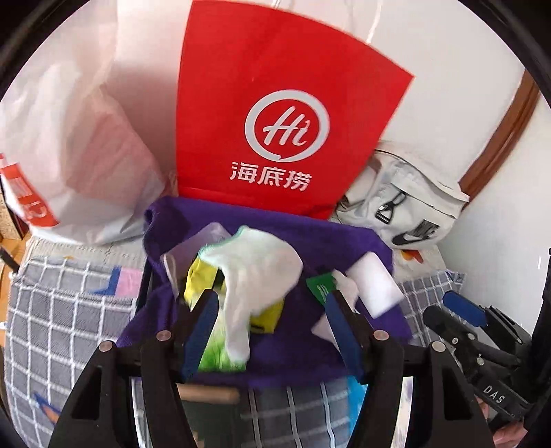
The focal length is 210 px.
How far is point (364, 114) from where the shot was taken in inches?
7.01

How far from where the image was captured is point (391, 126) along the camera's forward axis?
0.31 m

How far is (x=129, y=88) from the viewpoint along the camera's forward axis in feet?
0.63

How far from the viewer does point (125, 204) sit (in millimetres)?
191

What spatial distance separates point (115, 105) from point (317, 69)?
203 mm

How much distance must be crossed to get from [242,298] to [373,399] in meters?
0.13

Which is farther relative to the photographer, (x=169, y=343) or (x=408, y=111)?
(x=408, y=111)

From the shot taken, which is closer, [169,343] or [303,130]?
[169,343]

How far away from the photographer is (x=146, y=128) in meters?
0.24

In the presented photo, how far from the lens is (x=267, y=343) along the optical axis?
21.4cm

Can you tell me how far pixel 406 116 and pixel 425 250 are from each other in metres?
0.32

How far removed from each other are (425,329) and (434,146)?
395 mm

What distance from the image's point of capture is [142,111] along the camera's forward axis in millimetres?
226

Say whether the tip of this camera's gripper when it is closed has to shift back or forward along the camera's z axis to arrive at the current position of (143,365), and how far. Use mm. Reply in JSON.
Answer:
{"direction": "back", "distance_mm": 77}

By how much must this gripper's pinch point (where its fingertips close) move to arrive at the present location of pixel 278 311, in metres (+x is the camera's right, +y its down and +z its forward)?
(0.007, 0.044, 0.092)

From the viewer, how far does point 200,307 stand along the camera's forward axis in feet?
0.31

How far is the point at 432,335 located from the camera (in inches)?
11.22

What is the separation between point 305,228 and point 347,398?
0.24 metres

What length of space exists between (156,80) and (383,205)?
395 millimetres

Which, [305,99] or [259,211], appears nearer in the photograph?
[305,99]

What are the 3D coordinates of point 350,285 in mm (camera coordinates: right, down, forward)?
(101, 59, 258)

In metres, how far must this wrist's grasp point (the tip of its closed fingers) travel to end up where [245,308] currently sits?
0.04

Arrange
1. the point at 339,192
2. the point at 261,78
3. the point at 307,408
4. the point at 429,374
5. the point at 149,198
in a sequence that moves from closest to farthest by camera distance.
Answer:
the point at 429,374 < the point at 261,78 < the point at 307,408 < the point at 149,198 < the point at 339,192

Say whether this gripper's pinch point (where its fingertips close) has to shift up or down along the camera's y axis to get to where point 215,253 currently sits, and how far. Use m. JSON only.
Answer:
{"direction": "up", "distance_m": 0.021}

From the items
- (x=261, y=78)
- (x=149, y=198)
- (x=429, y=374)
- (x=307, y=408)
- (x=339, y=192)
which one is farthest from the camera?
(x=339, y=192)

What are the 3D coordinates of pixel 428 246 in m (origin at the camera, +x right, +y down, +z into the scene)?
(0.367, 0.016, 0.396)

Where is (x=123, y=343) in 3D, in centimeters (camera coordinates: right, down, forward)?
(-13.0, 9.0, 13.4)
